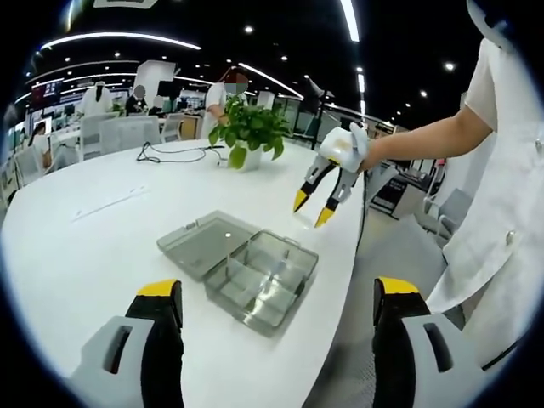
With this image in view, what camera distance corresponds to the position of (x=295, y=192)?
25.62 inches

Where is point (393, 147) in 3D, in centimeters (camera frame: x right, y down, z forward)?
(24.1, -11.4, 29.7)

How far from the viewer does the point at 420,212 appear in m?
1.72

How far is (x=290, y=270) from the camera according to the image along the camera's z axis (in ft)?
1.01

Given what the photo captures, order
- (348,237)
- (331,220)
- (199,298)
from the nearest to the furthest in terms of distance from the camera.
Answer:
(199,298), (348,237), (331,220)

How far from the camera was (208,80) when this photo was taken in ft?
13.66

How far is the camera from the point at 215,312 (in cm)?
20.3

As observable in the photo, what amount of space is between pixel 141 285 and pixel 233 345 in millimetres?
163

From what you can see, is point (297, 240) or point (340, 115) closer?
point (297, 240)

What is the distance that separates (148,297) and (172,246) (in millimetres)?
216

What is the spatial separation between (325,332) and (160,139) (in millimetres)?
1284

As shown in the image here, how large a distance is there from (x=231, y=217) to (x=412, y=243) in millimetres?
361

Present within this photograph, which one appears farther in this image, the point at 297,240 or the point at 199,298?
the point at 297,240

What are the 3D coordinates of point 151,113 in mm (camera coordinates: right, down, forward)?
(-2470, -1782, 2604)

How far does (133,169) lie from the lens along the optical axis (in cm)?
53.1

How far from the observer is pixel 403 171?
257.6 centimetres

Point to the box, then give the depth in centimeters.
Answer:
[264,276], 28.4 centimeters

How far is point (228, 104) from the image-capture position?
68.0cm
